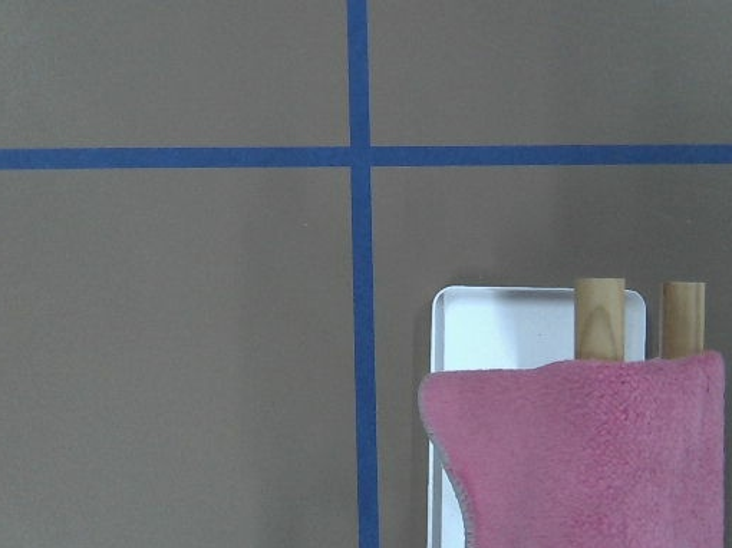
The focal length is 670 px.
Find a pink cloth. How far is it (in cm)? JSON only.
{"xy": [586, 465], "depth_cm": 19.6}
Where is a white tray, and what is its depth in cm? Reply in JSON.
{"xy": [482, 326], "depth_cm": 33.6}
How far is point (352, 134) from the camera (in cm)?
33.4
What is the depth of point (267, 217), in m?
0.331
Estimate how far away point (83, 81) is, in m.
0.326
